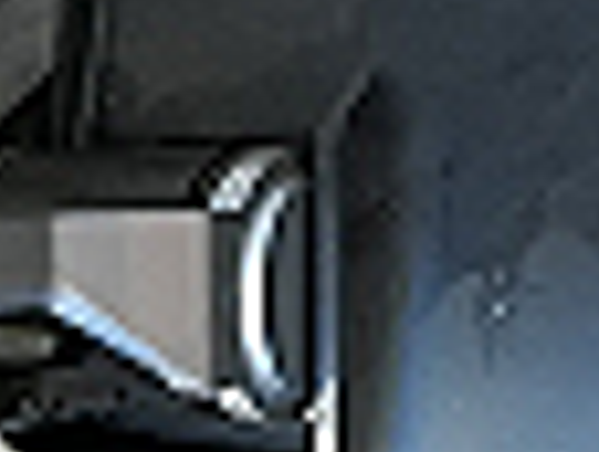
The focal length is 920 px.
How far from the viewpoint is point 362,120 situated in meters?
0.46

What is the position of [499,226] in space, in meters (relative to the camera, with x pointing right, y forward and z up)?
(0.095, 0.425, 0.000)

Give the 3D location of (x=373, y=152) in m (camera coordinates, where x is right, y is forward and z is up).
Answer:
(0.037, 0.456, 0.036)

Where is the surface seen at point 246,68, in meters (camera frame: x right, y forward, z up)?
(-0.028, 0.528, 0.089)

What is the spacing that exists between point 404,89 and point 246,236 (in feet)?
0.40

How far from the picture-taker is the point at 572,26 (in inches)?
16.55

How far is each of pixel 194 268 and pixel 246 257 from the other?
0.093 ft

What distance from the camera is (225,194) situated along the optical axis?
398mm

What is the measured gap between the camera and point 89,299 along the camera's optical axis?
1.083 feet

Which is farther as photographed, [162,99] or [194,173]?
[162,99]

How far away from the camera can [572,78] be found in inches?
16.45

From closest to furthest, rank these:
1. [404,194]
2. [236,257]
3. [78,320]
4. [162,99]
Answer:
[78,320], [236,257], [404,194], [162,99]

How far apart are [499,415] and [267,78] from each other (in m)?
0.23

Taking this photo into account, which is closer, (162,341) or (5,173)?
(162,341)

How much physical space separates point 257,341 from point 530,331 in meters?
0.13

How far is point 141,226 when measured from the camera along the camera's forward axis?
0.35 metres

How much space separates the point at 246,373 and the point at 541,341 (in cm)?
13.5

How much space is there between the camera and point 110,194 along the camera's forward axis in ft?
1.38

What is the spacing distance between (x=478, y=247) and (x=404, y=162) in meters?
0.06

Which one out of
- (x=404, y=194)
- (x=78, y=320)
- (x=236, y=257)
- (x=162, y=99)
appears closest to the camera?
(x=78, y=320)

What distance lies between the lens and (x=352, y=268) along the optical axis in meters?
0.45

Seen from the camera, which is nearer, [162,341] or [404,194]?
[162,341]

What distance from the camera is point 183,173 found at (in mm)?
416
